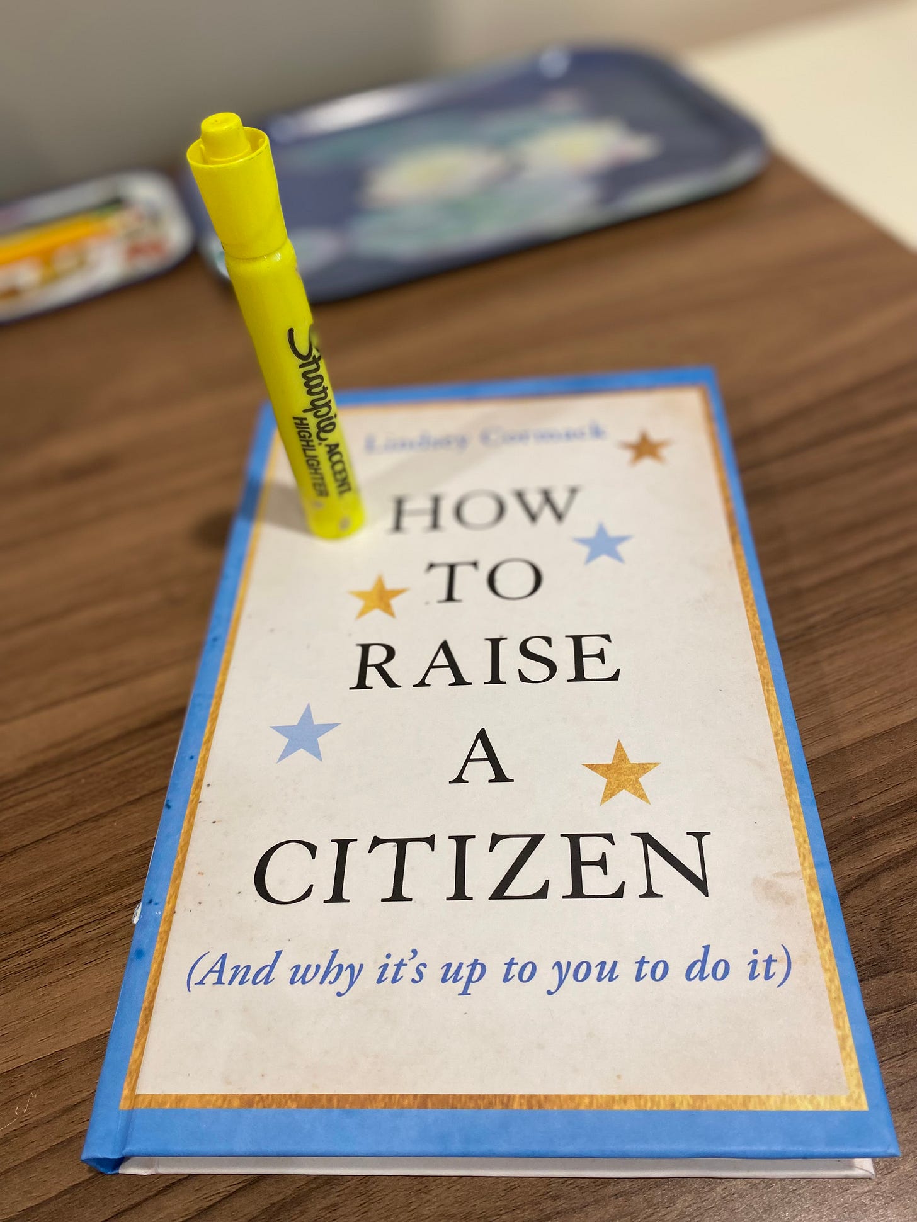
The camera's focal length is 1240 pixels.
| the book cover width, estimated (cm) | 14.2 |
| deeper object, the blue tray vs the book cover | blue tray |
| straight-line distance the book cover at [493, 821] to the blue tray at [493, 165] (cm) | 25.2 |
